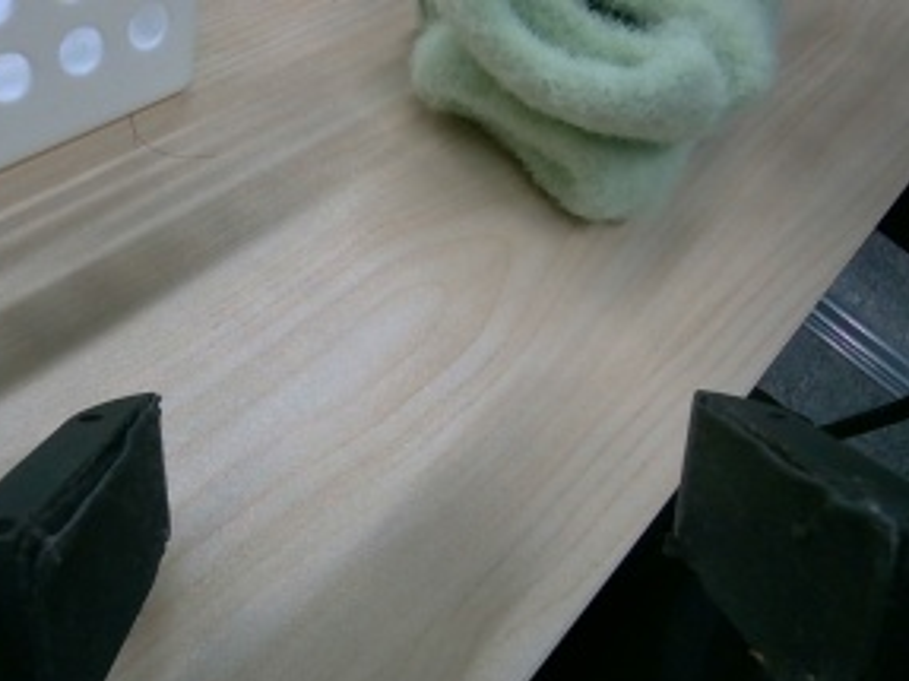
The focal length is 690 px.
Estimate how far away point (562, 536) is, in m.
0.127
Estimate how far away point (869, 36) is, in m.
0.250
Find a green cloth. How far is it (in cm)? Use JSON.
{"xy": [597, 83], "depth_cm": 14.0}
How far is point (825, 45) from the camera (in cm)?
24.0
